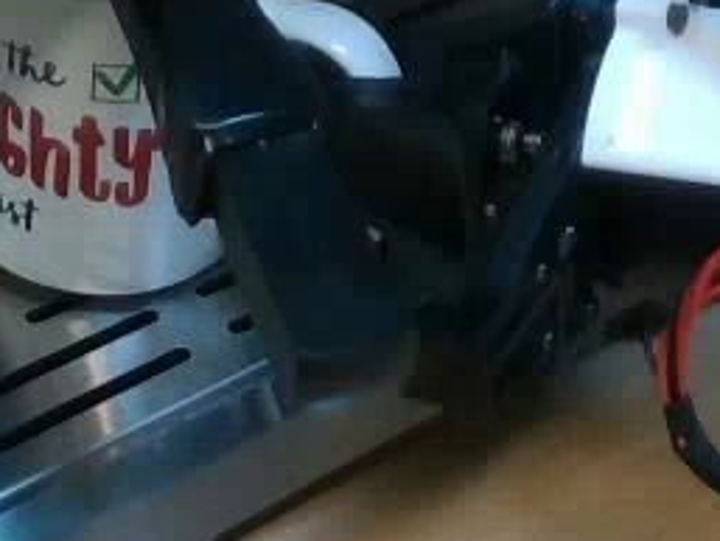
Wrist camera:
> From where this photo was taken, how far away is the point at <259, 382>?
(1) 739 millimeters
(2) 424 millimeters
2
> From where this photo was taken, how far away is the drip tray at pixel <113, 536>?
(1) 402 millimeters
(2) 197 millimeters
1
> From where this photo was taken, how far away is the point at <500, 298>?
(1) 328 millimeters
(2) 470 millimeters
1
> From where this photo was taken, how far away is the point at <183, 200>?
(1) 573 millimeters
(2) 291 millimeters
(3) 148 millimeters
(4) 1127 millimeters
2
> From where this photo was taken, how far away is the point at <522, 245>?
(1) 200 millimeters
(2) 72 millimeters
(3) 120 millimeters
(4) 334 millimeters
4
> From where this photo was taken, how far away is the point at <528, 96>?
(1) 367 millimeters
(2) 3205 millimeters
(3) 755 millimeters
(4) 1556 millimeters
1
